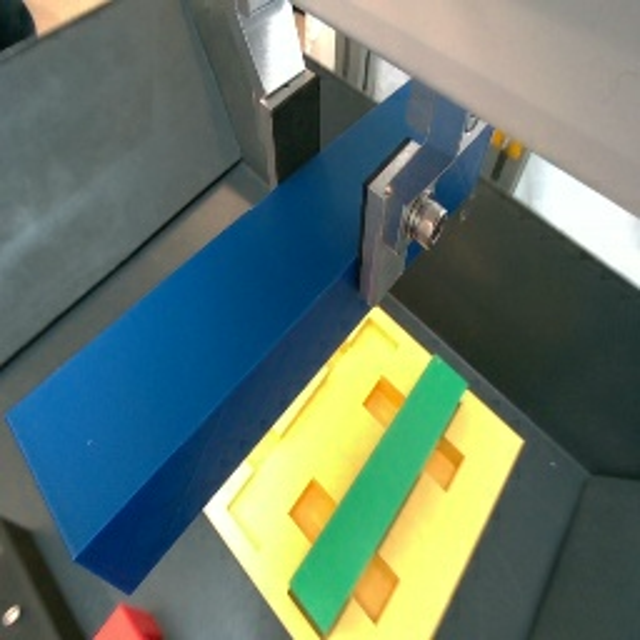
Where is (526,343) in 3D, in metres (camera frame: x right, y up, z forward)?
(0.215, -0.018, 0.391)

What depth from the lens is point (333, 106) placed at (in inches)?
17.69

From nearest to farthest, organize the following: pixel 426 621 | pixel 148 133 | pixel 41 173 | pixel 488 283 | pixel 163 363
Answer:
1. pixel 163 363
2. pixel 426 621
3. pixel 488 283
4. pixel 41 173
5. pixel 148 133

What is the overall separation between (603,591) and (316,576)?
0.247 metres

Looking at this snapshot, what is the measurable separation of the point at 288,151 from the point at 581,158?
0.362ft

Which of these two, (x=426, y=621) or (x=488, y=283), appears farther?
(x=488, y=283)

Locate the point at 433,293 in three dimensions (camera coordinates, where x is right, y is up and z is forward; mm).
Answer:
(139, 22, 449)

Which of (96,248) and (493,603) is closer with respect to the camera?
(493,603)

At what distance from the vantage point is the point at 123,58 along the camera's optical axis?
1.628 feet

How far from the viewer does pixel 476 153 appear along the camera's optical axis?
18.5cm

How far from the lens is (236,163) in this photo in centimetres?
58.6

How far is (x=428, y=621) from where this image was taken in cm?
29.9

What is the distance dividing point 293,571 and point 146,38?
1.688 feet

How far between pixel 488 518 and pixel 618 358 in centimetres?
16.0

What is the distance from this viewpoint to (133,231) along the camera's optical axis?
1.657 feet

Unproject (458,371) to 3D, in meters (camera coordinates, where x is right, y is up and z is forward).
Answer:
(0.168, -0.045, 0.449)

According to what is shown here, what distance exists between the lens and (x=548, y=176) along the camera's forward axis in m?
0.408

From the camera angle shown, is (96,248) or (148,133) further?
(148,133)

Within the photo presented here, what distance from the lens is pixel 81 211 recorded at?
1.554 ft

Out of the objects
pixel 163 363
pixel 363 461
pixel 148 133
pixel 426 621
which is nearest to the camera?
pixel 163 363

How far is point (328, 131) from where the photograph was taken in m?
0.466

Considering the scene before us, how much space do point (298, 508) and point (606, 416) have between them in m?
0.296

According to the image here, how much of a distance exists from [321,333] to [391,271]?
0.100 ft
